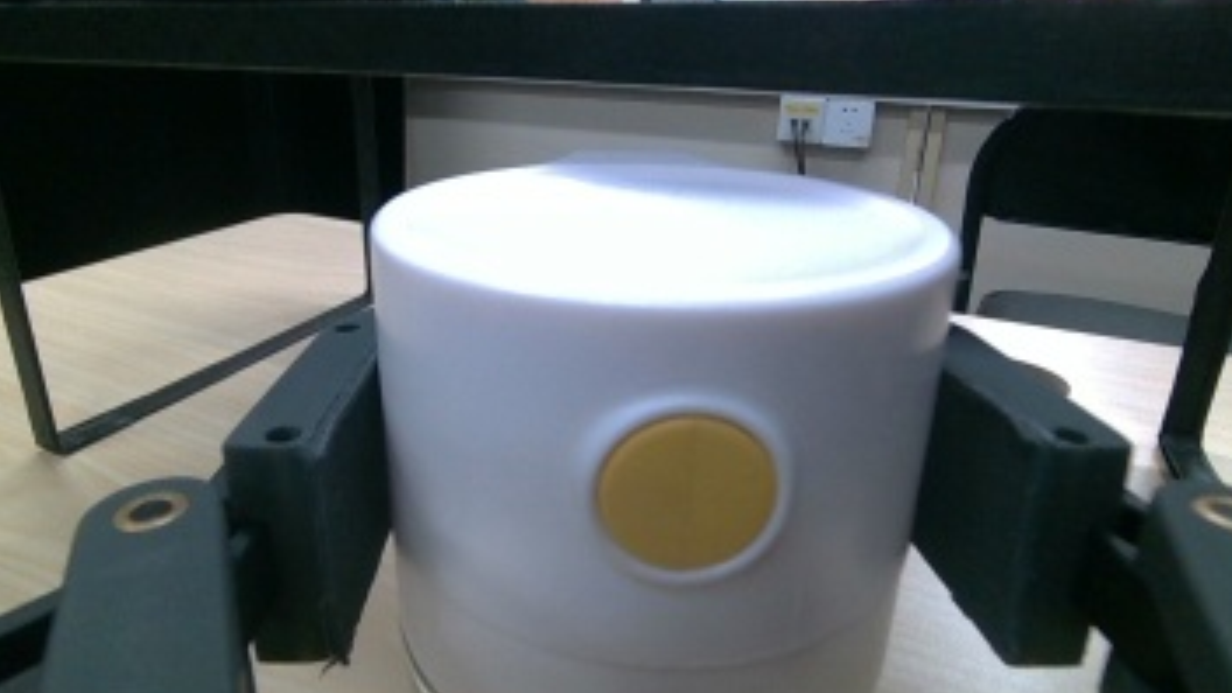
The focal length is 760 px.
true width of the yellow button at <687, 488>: 1.5 cm
